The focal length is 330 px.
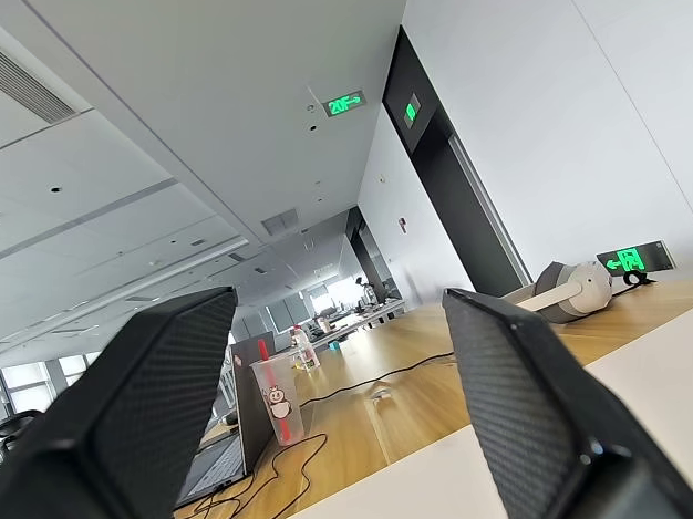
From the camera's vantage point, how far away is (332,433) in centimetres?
61.9

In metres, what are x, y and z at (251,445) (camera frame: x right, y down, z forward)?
(-0.181, 0.357, 0.623)

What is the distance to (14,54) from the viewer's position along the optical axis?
1.543 metres

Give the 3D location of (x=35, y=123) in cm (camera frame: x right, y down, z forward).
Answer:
(-172.3, -75.4, 189.2)

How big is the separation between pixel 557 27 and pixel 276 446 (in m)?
1.773

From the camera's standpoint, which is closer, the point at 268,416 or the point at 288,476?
the point at 288,476

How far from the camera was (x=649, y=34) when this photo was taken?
1.075 meters

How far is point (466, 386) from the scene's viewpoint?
0.278 feet

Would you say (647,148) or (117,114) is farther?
(117,114)

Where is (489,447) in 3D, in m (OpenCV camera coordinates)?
(0.032, 0.042, 0.073)

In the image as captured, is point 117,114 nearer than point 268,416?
No

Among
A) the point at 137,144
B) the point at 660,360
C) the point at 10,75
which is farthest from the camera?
the point at 137,144

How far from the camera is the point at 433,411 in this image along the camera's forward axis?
0.523 meters

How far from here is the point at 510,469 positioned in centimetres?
6.4

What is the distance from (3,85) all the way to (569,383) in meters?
2.476

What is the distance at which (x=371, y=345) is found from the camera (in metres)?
1.326

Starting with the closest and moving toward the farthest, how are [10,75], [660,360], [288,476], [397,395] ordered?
[660,360]
[288,476]
[397,395]
[10,75]

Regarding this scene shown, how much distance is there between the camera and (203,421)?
7.7cm

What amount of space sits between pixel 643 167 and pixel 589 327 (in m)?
1.053

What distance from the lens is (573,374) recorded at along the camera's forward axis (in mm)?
55

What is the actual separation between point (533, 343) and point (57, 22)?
2.142m

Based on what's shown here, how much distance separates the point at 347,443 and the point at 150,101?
2.241 meters

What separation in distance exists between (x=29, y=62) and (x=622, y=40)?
2484 millimetres
